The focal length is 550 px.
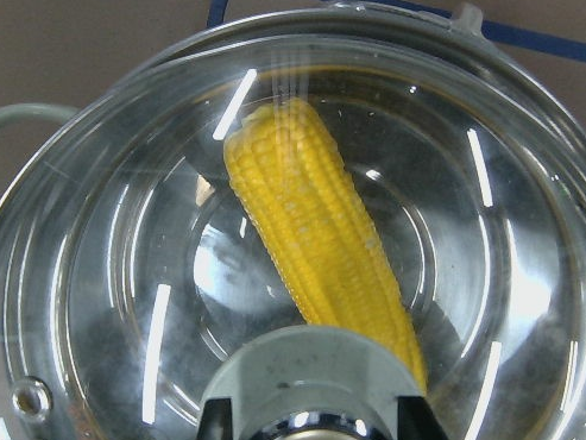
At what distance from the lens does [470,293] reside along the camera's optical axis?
28.9 centimetres

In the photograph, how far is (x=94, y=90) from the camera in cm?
31.9

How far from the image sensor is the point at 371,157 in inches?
10.84

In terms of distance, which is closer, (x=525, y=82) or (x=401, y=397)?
(x=401, y=397)

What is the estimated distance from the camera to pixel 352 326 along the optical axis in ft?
0.817

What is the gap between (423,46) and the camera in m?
0.192

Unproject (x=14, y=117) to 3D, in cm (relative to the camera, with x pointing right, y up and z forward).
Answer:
(-10.5, 3.9, 20.5)

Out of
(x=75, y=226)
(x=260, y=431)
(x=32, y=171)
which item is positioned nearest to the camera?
(x=260, y=431)

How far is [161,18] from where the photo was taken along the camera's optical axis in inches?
12.23

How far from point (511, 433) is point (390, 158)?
0.450ft

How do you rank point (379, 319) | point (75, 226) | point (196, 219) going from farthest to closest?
1. point (196, 219)
2. point (379, 319)
3. point (75, 226)

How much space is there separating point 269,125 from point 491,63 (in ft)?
0.288

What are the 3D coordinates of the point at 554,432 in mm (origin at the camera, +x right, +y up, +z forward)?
(107, -87, 227)

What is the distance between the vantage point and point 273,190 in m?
0.236

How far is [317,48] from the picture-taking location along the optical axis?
192mm

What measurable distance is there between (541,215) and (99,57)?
248 mm

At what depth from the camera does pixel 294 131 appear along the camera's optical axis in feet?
0.753

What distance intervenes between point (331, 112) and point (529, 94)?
8.1 centimetres

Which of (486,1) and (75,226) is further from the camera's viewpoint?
(486,1)

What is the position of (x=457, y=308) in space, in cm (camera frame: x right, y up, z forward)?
(8.7, -4.7, 29.3)

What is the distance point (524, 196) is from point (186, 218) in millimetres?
164

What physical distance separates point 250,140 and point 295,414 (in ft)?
0.406

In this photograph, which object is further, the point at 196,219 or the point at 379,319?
the point at 196,219
